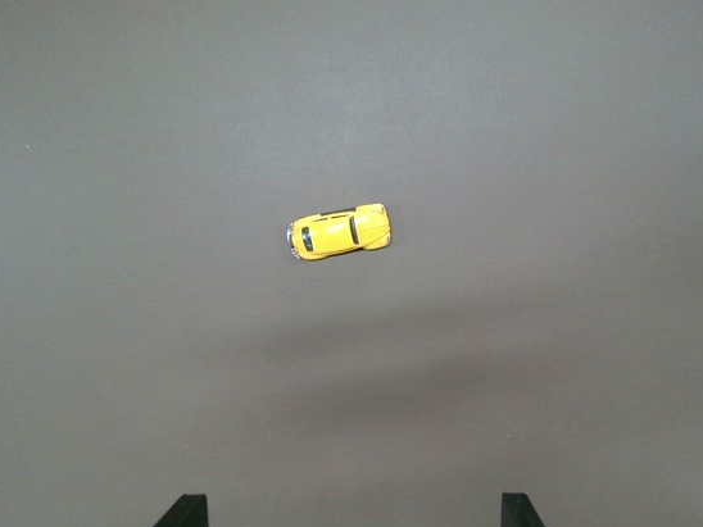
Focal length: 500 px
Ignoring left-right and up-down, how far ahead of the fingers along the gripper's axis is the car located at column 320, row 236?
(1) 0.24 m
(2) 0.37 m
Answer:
(2)
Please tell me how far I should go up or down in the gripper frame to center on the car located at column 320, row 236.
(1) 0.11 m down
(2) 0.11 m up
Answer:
(2)
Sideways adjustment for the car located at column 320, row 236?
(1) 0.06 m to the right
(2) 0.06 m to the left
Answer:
(2)
